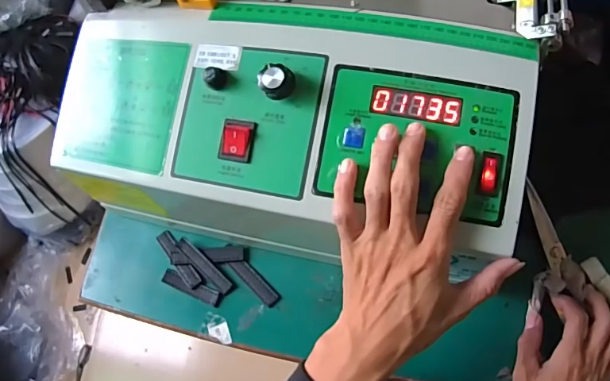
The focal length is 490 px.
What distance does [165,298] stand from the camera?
0.48 meters

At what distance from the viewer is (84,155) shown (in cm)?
40.3

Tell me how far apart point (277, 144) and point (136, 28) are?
0.17 metres

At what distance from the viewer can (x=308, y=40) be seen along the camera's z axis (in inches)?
14.24

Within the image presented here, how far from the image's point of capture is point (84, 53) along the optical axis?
41.1cm

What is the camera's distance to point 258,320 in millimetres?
457

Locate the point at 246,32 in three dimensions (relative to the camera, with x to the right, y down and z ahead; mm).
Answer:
(-47, -125, 372)

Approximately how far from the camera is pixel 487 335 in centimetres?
41.2

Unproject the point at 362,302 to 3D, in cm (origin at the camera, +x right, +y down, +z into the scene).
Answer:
(3.9, 7.7, 32.5)

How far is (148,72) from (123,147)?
0.07m

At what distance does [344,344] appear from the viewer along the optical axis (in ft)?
1.06

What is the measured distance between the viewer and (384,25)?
1.148 feet

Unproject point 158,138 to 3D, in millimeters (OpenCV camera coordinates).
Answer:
(-120, -42, 387)

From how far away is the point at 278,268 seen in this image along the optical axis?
1.545 ft
